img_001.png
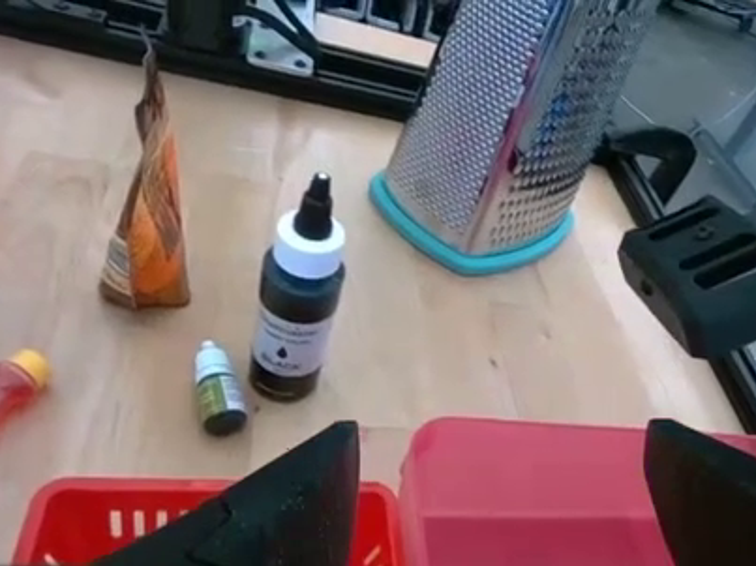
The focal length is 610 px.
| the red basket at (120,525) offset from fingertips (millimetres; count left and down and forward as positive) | (+117, +71, +69) |
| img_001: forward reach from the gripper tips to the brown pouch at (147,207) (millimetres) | 172 |
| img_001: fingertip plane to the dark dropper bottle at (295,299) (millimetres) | 143 |
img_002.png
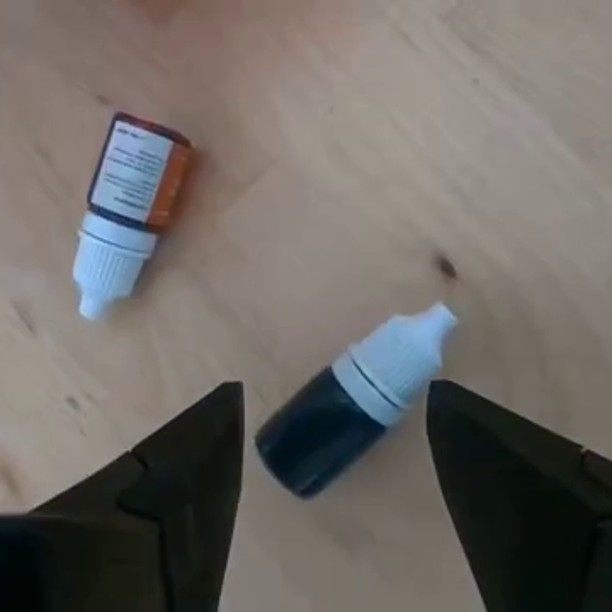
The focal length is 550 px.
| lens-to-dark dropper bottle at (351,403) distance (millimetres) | 109 |
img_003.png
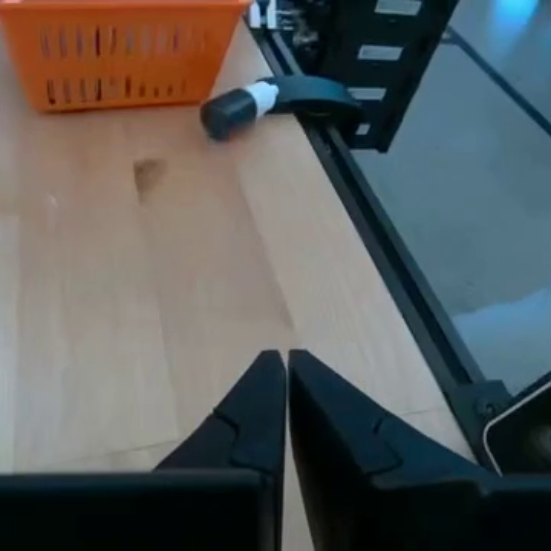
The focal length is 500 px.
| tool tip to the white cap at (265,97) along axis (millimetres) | 179 |
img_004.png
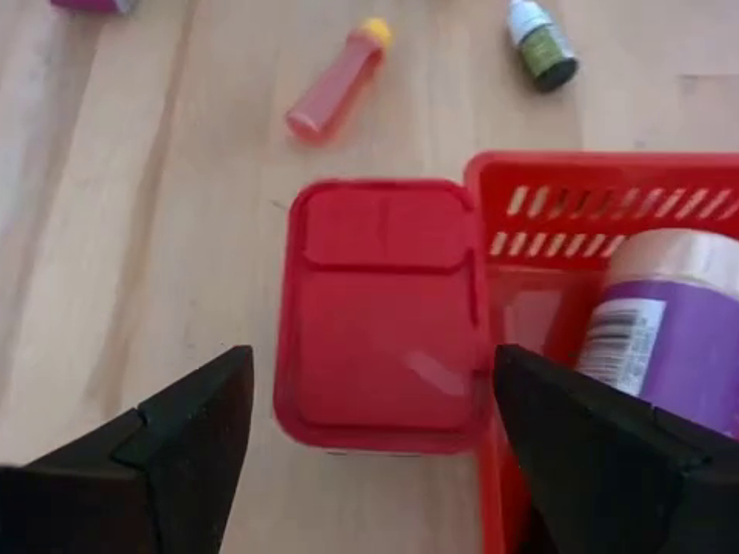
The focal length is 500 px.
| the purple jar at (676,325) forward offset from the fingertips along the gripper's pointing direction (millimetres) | 32 |
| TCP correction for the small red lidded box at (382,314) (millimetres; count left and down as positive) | (-3, -9) |
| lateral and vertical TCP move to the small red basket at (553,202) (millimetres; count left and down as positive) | (-65, -23) |
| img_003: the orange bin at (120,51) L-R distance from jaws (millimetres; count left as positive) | +62 |
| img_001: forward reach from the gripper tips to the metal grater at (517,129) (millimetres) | 276 |
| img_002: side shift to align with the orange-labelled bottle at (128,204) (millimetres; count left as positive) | +45 |
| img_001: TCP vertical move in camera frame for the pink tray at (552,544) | down |
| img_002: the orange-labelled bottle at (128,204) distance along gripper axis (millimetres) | 30 |
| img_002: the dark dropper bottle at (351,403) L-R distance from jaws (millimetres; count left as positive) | -3 |
